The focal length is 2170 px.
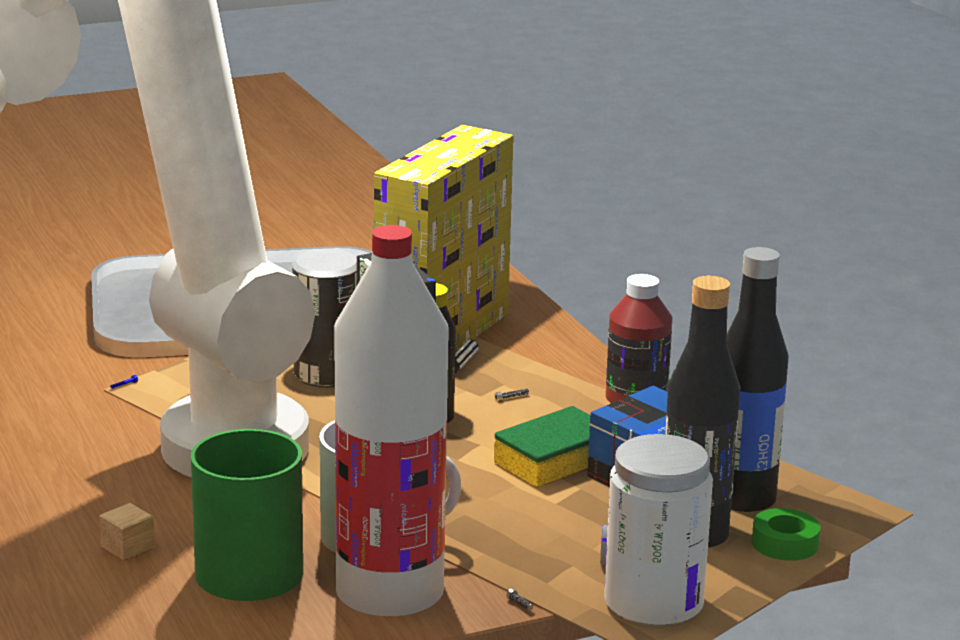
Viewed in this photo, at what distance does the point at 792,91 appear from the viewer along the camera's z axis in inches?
234.85

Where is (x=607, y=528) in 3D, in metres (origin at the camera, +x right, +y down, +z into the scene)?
(0.105, 0.173, 1.795)

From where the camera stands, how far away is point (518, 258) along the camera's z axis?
480.2cm

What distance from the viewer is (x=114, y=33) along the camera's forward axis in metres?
6.335

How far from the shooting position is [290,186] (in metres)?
2.624

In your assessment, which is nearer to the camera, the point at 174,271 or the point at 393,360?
the point at 393,360

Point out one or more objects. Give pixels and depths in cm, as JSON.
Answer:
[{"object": "bottle", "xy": [708, 396], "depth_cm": 177.8}]

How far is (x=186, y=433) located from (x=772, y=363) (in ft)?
1.712

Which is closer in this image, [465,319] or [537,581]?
[537,581]

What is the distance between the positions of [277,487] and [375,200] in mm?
461

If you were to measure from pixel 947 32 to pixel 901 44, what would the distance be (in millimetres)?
214

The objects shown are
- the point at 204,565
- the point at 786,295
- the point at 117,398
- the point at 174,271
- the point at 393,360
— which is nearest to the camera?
the point at 393,360

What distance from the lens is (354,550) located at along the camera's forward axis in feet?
5.622

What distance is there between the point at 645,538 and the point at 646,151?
12.650 ft

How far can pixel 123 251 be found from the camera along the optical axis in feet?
7.943

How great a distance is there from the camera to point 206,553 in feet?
5.709

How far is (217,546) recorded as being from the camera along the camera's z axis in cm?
172.9

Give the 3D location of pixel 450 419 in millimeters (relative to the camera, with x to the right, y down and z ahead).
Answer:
(-28, 94, 2044)
